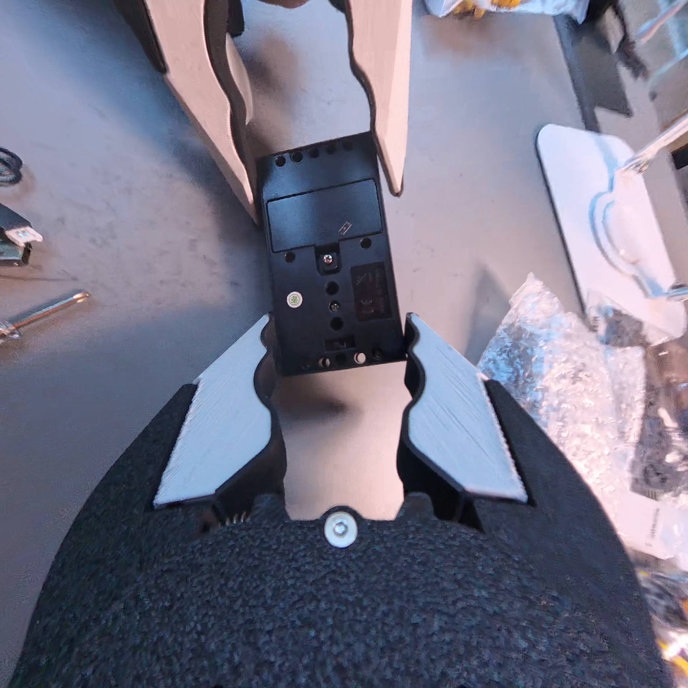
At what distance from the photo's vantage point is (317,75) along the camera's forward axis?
0.190 meters

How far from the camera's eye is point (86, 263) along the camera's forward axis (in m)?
0.127

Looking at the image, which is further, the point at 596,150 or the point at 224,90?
the point at 596,150

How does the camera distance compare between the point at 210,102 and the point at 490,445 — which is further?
the point at 210,102

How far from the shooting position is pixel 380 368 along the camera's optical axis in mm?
171

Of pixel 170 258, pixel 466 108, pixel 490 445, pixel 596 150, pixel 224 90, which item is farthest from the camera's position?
pixel 596 150

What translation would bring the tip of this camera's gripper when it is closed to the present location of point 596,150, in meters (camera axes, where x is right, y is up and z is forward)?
(0.261, 0.185, 0.145)

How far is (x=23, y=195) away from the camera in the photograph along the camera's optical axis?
12.3cm

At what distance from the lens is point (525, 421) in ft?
0.253

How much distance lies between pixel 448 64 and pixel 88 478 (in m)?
0.365

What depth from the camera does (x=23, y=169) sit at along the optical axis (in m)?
0.125

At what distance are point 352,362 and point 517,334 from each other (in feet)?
0.419

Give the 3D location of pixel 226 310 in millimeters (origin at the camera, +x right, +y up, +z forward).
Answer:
(-59, 17, 146)

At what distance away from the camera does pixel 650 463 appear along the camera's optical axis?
218 millimetres

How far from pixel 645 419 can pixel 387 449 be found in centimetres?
22.7

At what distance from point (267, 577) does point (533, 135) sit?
0.371 metres

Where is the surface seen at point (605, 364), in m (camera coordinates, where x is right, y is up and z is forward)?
(0.169, -0.014, 0.187)

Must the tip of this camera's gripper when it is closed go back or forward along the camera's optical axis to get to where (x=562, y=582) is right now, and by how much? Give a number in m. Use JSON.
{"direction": "back", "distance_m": 0.104}

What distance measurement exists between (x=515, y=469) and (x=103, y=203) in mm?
190

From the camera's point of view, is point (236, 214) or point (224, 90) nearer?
point (224, 90)

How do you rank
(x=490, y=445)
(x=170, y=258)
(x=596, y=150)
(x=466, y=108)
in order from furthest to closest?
(x=596, y=150) > (x=466, y=108) > (x=170, y=258) > (x=490, y=445)

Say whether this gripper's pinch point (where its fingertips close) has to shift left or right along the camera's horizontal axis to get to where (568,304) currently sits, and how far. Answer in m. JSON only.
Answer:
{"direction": "right", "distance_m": 0.191}

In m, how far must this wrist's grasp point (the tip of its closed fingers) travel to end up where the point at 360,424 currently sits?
0.061

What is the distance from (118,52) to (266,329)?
0.168 meters

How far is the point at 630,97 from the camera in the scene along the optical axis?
0.356 metres

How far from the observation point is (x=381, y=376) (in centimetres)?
17.1

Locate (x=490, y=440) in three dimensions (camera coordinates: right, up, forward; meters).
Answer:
(0.037, -0.024, 0.073)
